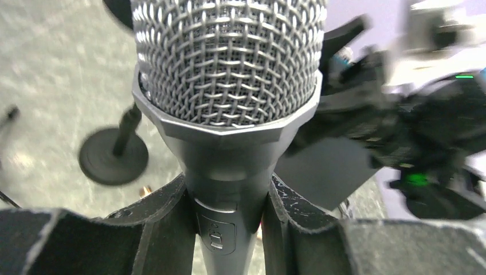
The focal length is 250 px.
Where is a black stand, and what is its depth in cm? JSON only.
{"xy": [113, 153], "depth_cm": 41.1}
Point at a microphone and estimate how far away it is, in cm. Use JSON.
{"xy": [228, 77], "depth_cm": 5.8}
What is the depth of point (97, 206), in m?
0.385
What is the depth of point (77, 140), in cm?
41.0
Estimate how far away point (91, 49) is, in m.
0.496
